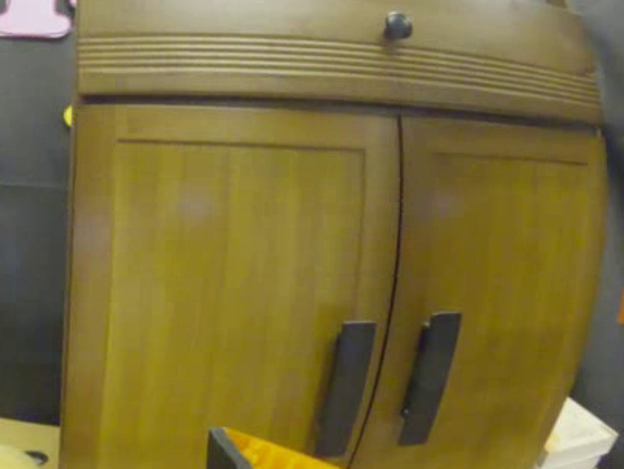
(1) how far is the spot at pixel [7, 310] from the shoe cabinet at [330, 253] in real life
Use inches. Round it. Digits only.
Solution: 32
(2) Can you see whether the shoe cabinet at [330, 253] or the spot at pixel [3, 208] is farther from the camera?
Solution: spot at pixel [3, 208]
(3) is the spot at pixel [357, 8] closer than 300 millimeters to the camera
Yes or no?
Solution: no
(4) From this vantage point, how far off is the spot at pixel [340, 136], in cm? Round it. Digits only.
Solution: 45
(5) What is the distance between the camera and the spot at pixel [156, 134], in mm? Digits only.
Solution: 404
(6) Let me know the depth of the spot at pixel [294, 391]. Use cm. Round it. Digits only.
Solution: 47
